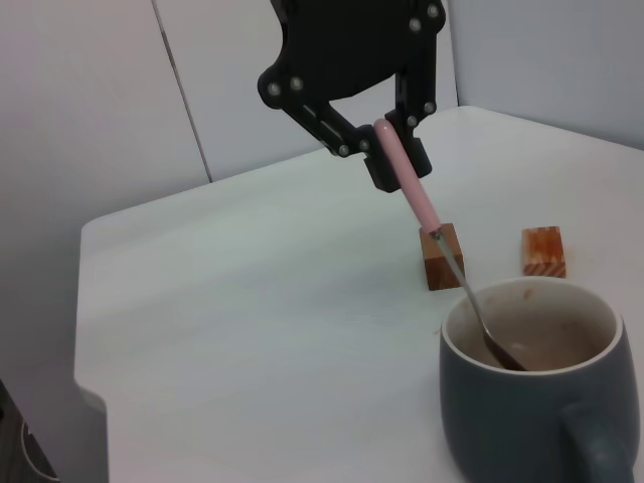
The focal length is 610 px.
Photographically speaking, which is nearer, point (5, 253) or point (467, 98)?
point (5, 253)

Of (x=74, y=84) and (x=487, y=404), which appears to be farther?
(x=74, y=84)

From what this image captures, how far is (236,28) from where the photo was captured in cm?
80.6

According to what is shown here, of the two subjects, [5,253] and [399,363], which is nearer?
[399,363]

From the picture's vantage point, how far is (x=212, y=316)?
525 millimetres

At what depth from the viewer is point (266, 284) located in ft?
1.83

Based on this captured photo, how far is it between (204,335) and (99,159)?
1.340 ft

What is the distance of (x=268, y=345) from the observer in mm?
469

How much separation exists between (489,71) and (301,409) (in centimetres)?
63.6

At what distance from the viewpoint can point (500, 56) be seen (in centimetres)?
83.4

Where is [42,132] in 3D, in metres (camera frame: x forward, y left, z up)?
(0.770, 0.357, 0.138)

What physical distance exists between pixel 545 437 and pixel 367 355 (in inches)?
7.35

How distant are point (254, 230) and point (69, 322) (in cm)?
36.9

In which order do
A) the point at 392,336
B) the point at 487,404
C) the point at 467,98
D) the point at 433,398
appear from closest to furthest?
the point at 487,404 < the point at 433,398 < the point at 392,336 < the point at 467,98

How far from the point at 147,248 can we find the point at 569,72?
53.3 cm

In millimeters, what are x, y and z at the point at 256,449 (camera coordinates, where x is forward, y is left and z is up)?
(371, 44, -125)

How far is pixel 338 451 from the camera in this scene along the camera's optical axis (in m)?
0.36

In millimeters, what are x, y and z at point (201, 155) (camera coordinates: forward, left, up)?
(856, 178, 122)

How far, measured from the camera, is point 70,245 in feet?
2.74

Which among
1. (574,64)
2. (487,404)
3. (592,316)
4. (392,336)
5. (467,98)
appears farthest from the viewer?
(467,98)

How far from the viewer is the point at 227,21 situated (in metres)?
0.80

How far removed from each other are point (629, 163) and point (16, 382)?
0.85 meters

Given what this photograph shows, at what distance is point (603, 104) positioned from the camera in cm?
69.6
